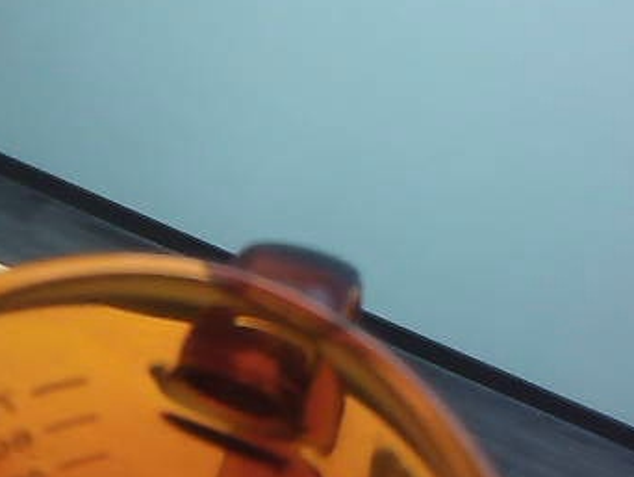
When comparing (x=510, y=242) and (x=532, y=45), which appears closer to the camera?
(x=532, y=45)

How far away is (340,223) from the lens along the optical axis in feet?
5.981

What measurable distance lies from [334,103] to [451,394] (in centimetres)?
71.9

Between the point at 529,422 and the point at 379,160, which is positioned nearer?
the point at 379,160

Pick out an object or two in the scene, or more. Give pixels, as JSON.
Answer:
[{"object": "translucent amber measuring cup", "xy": [99, 453]}]

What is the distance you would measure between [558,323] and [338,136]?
622 mm

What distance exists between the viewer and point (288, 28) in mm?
1585

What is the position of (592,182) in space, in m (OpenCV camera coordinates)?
(0.524, -0.109, 1.671)

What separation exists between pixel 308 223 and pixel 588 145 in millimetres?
582

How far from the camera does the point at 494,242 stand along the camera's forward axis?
5.864ft

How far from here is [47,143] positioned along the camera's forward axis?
1.830 meters

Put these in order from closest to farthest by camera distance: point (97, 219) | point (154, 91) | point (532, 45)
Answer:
1. point (532, 45)
2. point (154, 91)
3. point (97, 219)

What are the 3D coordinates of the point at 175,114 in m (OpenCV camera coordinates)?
(-0.296, -0.259, 1.733)

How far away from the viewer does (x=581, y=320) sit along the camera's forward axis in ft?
6.079

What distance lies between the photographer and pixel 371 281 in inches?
74.59

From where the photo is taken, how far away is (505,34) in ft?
5.005

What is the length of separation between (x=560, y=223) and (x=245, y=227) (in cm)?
65.3

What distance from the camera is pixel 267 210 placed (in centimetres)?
183.5
